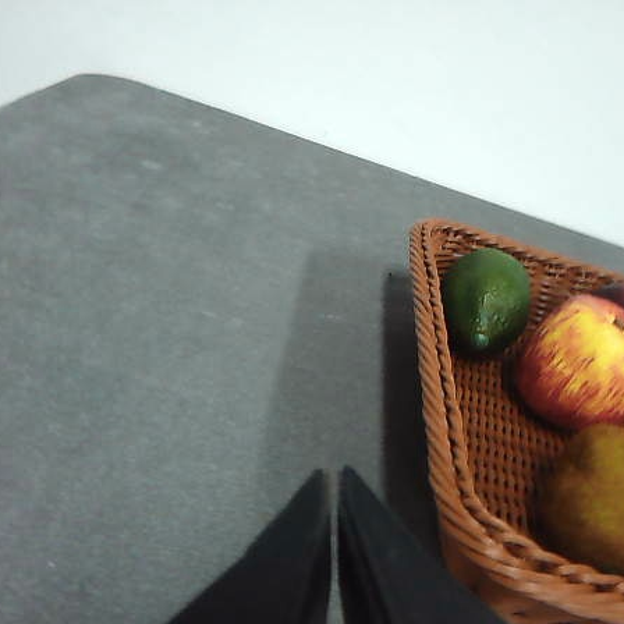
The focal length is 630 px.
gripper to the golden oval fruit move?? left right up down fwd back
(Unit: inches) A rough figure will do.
right 4 inches, down 3 inches, forward 4 inches
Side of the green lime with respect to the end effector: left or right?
right
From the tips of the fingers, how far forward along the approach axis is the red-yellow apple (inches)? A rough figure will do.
approx. 8 inches
